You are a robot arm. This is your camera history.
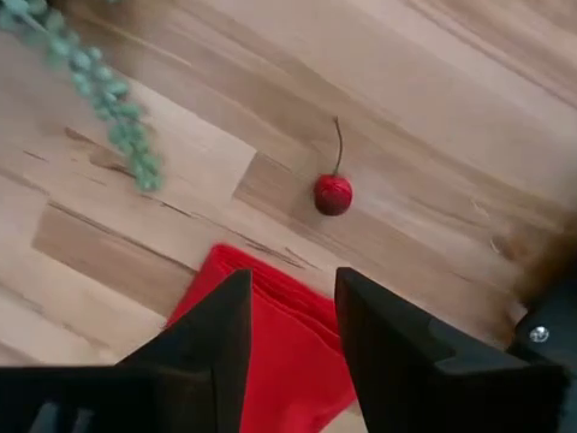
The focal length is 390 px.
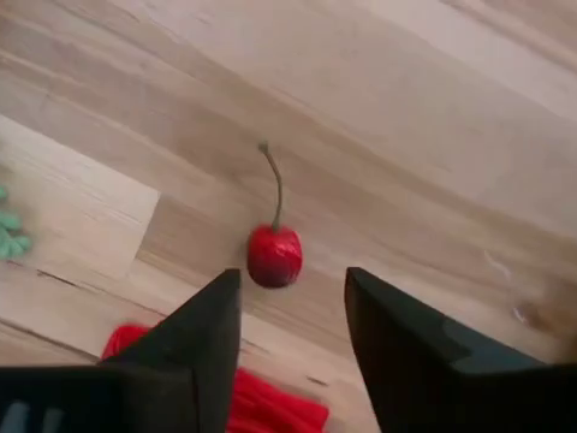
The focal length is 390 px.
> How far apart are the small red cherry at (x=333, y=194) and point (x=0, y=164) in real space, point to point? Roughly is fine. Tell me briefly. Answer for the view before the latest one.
Just about 206 millimetres.
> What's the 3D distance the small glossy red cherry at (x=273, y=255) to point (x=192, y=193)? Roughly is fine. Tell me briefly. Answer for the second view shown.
It comes to 40 millimetres.
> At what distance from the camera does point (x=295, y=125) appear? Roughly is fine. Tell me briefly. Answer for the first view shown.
About 217 millimetres.
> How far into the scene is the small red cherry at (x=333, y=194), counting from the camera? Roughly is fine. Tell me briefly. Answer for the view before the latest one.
Around 212 millimetres.
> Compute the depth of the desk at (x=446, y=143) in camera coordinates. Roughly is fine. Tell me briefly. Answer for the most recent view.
140 millimetres from the camera.
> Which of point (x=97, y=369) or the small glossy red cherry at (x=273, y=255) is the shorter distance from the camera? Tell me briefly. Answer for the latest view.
Point (x=97, y=369) sits closer.
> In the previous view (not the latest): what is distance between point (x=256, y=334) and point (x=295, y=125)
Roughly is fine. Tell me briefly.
Roughly 129 millimetres.
